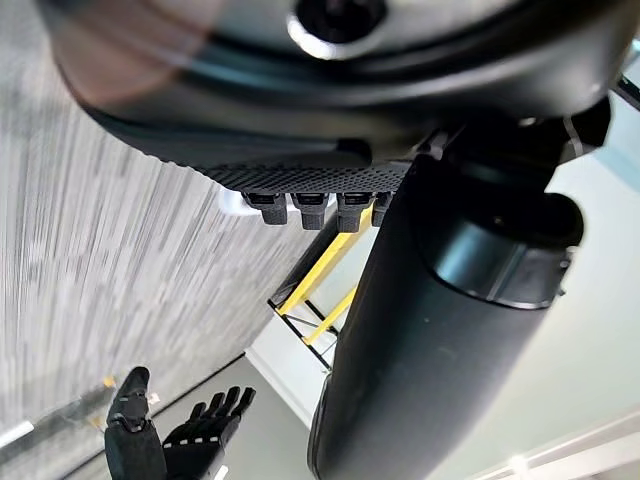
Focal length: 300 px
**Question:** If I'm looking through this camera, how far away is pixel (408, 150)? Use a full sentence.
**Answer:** From the viewpoint of this photo, pixel (408, 150) is 6.4cm away.

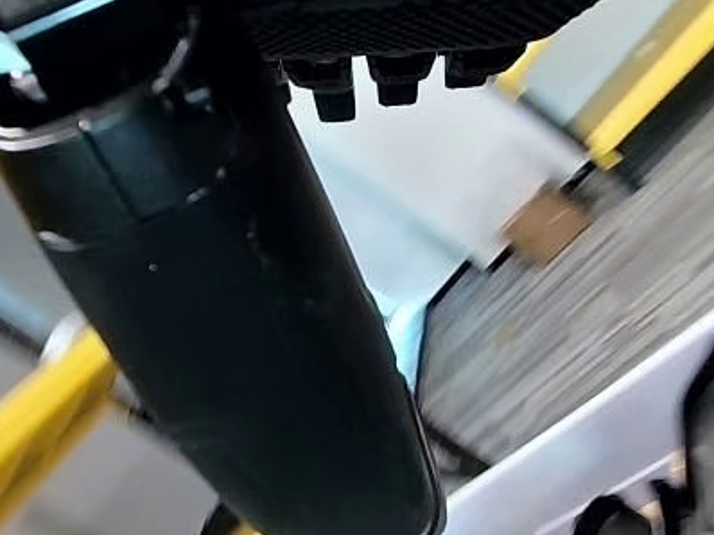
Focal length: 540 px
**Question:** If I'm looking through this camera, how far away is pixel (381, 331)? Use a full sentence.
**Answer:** From the viewpoint of this photo, pixel (381, 331) is 8.2cm away.

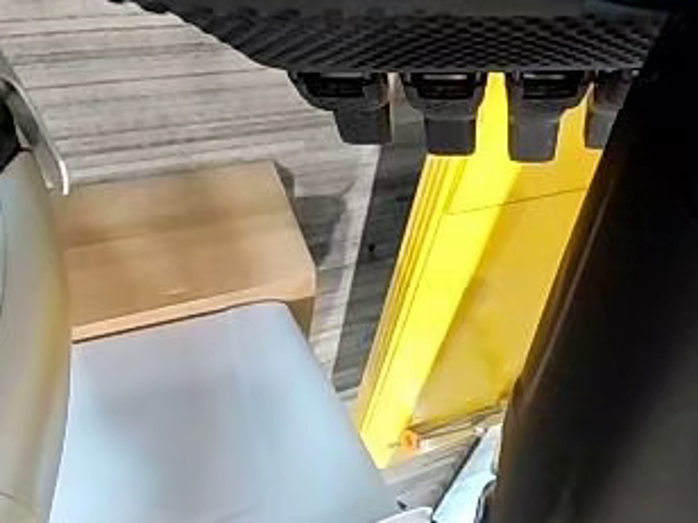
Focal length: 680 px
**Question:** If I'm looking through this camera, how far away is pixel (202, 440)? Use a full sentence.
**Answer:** From the viewpoint of this photo, pixel (202, 440) is 73.7cm away.

